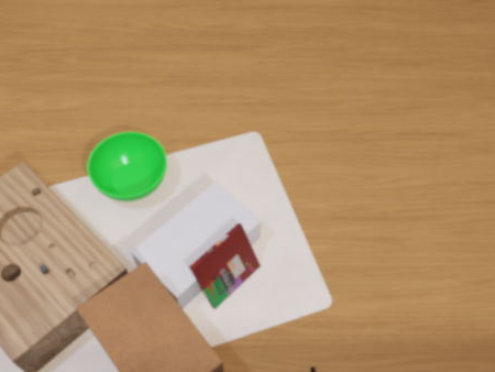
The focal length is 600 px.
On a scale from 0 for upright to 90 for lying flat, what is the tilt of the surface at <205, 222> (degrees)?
around 90 deg
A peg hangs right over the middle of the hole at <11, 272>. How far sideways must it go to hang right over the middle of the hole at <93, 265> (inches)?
around 3.4 inches
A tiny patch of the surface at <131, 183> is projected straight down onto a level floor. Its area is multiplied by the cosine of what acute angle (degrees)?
around 0 deg
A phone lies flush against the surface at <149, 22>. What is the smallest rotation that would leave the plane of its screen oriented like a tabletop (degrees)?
around 0 deg
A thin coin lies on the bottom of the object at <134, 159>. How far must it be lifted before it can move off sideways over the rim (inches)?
around 1.4 inches
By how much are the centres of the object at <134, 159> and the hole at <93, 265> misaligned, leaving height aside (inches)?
around 5.8 inches
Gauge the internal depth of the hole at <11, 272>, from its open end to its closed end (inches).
around 1.3 inches
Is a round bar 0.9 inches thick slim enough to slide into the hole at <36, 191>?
no
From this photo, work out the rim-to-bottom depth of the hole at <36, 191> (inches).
around 0.5 inches
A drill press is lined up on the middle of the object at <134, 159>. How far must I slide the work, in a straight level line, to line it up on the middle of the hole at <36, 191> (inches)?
around 4.3 inches
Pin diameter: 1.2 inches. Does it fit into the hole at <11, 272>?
no
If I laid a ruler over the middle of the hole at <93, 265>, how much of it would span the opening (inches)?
around 0.4 inches
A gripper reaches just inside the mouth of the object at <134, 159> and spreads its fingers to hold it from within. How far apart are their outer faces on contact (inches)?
around 3.5 inches
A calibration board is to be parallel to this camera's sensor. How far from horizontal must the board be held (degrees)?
around 32 deg
